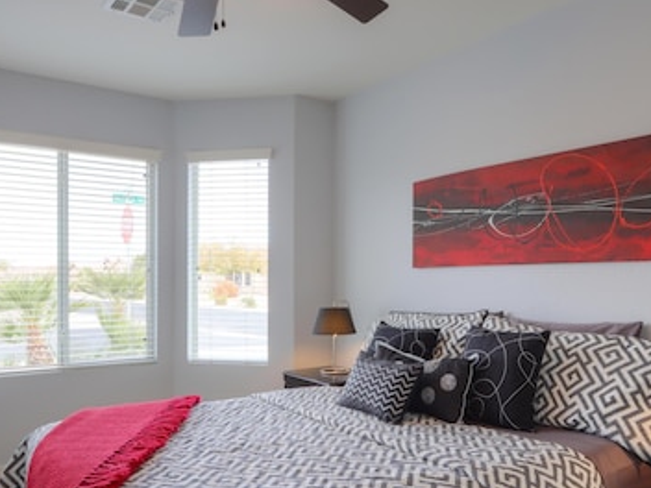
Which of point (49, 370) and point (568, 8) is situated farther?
point (49, 370)

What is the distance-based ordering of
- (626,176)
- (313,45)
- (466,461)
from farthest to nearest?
1. (313,45)
2. (626,176)
3. (466,461)

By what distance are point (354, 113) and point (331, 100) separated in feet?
0.81

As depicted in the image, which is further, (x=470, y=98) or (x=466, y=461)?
(x=470, y=98)

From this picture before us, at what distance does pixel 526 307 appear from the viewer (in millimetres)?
2957

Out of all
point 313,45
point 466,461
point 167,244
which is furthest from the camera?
point 167,244

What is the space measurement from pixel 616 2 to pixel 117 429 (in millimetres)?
2912

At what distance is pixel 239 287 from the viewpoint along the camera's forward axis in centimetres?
413

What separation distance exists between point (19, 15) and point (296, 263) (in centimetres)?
226

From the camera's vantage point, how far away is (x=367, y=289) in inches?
156

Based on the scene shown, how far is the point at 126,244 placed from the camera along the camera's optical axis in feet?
13.3

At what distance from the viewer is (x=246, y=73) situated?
12.1 ft

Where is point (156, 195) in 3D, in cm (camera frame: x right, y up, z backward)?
(-131, 37, -419)

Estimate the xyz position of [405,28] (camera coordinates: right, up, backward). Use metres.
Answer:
(0.43, 1.16, -3.08)

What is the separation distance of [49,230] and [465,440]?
124 inches

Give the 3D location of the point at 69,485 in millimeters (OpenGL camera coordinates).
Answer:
(-778, -733, -1570)

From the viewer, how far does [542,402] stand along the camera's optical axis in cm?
232

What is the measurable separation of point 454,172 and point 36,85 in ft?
9.37

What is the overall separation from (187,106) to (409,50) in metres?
1.80

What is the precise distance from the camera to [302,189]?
163 inches

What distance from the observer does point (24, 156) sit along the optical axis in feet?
12.2

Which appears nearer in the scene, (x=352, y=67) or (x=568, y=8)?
(x=568, y=8)

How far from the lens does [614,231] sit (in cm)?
262
